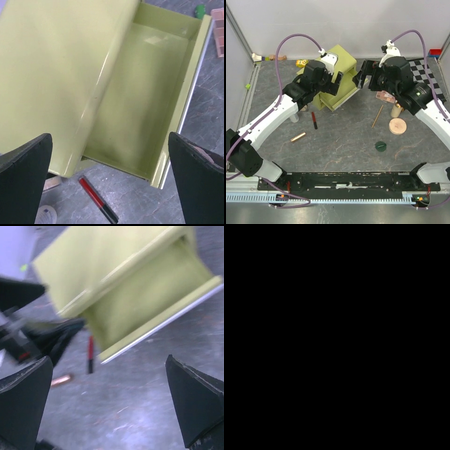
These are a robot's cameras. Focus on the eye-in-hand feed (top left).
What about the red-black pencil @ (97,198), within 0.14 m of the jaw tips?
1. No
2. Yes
1. No
